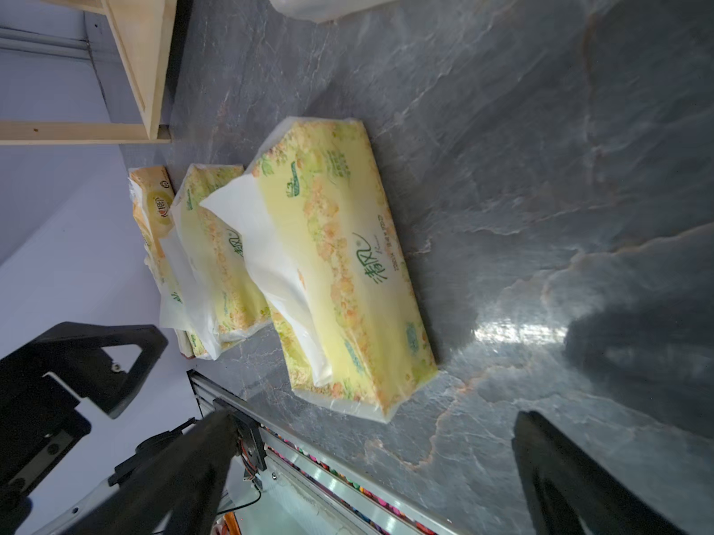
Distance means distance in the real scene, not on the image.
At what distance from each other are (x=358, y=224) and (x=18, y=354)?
0.216 m

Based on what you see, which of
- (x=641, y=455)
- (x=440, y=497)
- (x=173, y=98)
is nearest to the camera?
(x=641, y=455)

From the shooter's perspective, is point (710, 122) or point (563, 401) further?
point (563, 401)

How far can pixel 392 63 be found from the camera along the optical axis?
0.125 m

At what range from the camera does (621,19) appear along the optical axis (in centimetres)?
7.4

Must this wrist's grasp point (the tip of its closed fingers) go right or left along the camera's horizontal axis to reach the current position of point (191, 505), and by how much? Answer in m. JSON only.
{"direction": "left", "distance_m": 0.050}

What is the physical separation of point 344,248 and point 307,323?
0.150ft

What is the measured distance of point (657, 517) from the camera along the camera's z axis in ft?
0.178

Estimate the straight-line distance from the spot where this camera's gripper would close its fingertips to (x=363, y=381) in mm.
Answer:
31

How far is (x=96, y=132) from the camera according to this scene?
330 mm

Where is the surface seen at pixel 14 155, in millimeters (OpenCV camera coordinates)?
(-674, -206, 618)

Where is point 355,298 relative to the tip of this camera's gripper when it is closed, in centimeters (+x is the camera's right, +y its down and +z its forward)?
(-0.5, -3.7, 2.8)

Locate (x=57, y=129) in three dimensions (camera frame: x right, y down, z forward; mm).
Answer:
(-305, -132, 317)

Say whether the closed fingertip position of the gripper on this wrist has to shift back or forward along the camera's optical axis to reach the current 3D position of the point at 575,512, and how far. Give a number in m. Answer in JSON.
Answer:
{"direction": "back", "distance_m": 0.030}

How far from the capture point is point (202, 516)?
8.9 centimetres

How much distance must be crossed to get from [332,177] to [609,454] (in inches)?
5.46

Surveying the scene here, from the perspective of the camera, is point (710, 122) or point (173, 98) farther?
point (173, 98)

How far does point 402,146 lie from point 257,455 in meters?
0.427

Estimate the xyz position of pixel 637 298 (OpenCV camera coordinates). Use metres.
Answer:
(0.084, 0.008, 0.086)

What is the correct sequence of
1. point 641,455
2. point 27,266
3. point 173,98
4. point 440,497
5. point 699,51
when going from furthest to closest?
point 27,266 → point 173,98 → point 440,497 → point 641,455 → point 699,51

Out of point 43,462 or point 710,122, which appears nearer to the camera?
point 710,122

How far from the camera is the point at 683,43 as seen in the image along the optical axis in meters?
0.067

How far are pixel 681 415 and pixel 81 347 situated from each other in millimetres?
283

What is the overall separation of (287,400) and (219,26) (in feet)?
0.984

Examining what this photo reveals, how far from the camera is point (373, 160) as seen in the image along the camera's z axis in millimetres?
140

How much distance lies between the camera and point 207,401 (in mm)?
606

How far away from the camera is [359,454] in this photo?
9.00 inches
